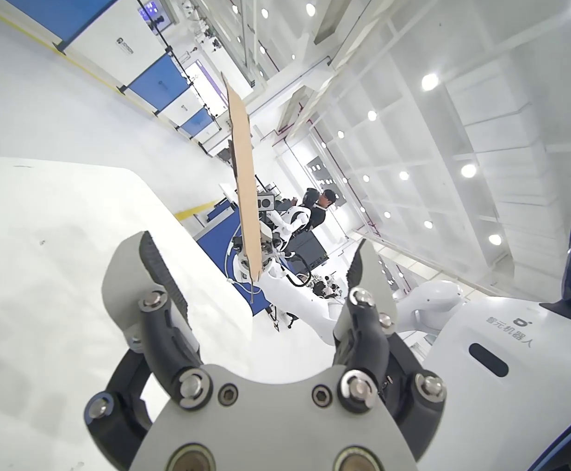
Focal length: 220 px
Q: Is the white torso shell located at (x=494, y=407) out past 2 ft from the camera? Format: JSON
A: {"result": false}
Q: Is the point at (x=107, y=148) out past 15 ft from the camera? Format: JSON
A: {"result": false}
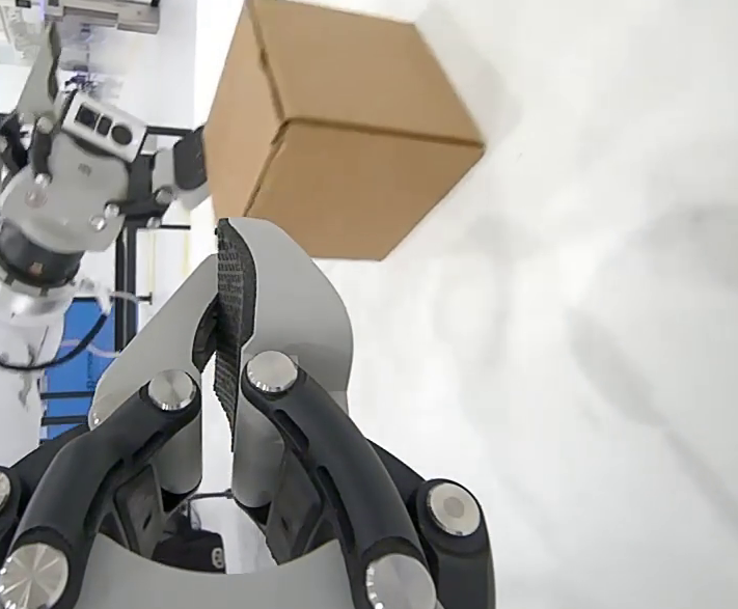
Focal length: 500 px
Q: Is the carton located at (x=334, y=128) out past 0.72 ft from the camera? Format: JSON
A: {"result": false}
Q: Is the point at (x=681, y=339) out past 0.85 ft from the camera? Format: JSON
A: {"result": false}
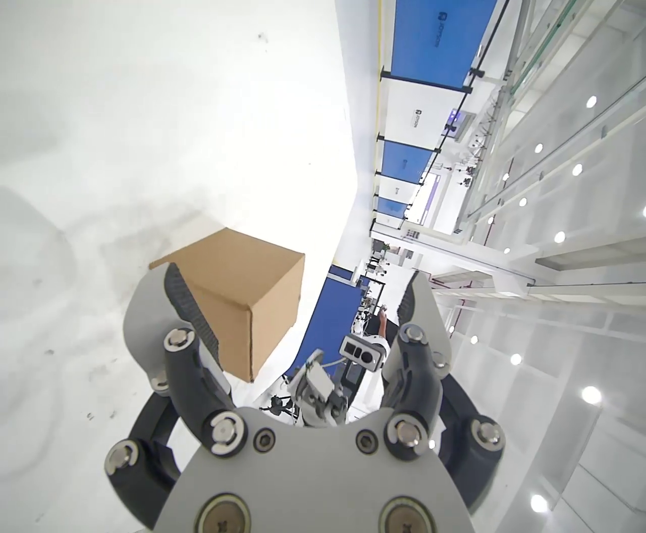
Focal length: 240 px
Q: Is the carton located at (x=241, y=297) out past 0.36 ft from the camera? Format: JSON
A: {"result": true}
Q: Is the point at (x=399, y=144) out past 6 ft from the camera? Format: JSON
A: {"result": true}
